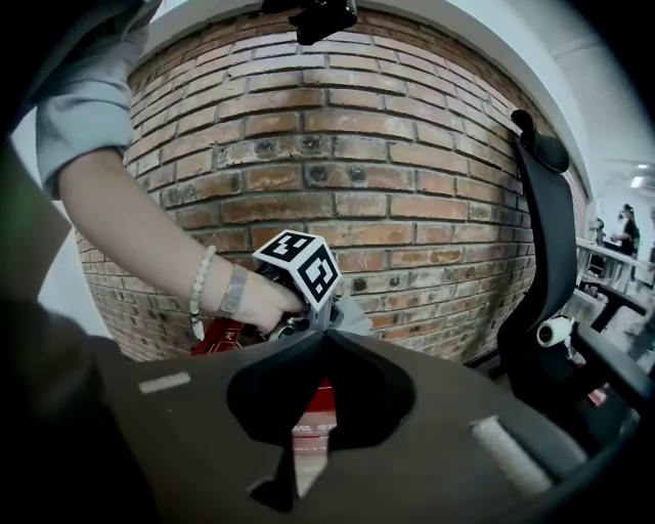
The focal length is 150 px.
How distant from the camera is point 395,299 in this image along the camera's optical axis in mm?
373

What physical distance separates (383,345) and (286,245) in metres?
0.14

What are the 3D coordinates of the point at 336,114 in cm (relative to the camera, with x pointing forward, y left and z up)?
(24.8, -1.6, 29.4)

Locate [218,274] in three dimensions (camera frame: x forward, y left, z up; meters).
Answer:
(0.134, 0.109, -0.017)

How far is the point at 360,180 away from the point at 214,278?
0.30 metres

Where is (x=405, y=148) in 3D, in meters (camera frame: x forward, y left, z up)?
(0.276, -0.169, 0.238)

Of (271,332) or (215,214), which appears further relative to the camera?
(215,214)

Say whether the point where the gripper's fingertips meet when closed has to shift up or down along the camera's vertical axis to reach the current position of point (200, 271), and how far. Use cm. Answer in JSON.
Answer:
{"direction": "up", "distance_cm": 3.9}

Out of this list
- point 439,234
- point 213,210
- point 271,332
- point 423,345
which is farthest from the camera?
point 423,345

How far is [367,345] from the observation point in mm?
79

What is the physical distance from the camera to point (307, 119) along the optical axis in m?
0.25

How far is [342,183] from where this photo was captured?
0.954ft

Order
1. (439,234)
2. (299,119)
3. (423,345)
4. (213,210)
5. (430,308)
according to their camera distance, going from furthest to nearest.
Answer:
(423,345) → (430,308) → (439,234) → (213,210) → (299,119)

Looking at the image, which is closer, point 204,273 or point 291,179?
point 204,273

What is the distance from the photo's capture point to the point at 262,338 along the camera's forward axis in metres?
0.17

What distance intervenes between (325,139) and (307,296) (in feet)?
0.97

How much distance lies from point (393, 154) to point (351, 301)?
32.7 cm

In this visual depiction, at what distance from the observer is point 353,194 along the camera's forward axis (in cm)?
29.9

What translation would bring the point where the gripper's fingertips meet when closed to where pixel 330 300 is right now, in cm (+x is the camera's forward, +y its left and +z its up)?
(8.6, -0.9, -0.2)

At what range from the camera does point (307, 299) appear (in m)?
0.16

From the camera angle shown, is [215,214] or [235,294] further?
[215,214]

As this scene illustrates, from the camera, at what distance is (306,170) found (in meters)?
0.28

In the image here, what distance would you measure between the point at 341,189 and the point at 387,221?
0.12 meters

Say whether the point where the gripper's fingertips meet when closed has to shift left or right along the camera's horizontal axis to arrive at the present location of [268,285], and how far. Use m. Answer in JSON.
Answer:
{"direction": "left", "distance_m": 0.059}

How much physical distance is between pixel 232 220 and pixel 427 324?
0.60 meters

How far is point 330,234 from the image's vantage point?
1.041 ft

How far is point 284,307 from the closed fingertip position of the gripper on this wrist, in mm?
79
